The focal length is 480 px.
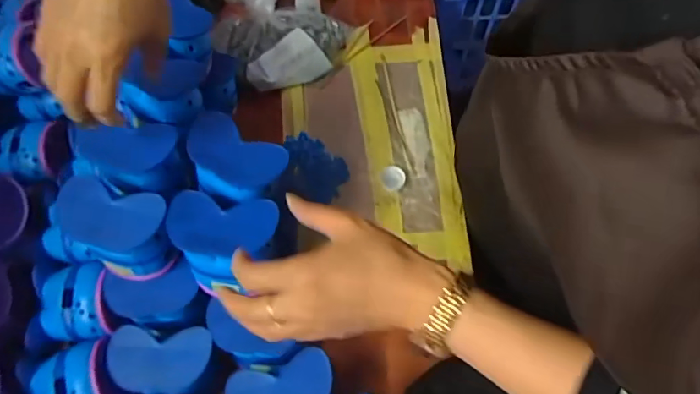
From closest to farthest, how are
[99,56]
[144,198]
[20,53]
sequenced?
[99,56], [144,198], [20,53]

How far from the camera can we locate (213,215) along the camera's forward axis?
0.427m

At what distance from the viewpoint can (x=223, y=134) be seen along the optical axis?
44.7cm

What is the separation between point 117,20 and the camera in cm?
34.1

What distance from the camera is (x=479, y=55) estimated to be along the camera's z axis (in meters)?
0.988

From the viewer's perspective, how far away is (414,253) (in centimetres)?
32.0

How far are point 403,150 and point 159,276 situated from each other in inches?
12.68

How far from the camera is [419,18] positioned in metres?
0.709

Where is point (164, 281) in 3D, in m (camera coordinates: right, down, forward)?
(-0.191, 0.088, 0.495)

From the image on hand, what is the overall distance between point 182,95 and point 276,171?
14.3 centimetres

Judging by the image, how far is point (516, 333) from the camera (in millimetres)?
290

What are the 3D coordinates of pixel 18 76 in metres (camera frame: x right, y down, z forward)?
(-0.394, -0.143, 0.570)

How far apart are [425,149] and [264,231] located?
0.908 feet

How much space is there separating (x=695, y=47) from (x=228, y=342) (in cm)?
44.4

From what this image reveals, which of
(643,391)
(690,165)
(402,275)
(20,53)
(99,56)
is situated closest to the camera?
(690,165)

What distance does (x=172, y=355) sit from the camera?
18.55 inches

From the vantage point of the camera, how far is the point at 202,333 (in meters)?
0.477

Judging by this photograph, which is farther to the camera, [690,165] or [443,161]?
[443,161]

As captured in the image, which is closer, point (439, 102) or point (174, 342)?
point (174, 342)

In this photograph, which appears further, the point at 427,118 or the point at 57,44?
the point at 427,118

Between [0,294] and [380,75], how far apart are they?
0.518m

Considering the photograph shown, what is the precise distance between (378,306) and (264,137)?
0.405 metres

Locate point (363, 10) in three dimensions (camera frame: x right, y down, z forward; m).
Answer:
(0.020, -0.279, 0.717)
